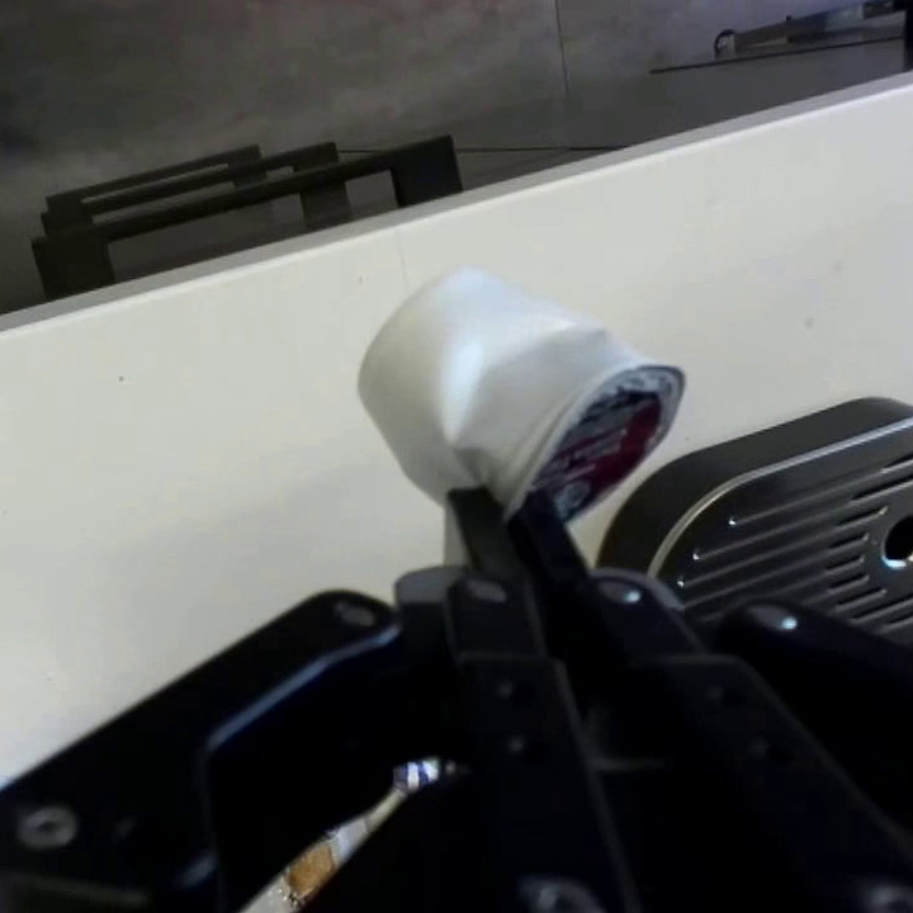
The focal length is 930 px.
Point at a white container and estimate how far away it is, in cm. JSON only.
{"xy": [519, 407], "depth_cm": 16.1}
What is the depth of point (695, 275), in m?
0.410
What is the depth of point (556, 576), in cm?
13.8
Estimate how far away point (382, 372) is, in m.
0.182
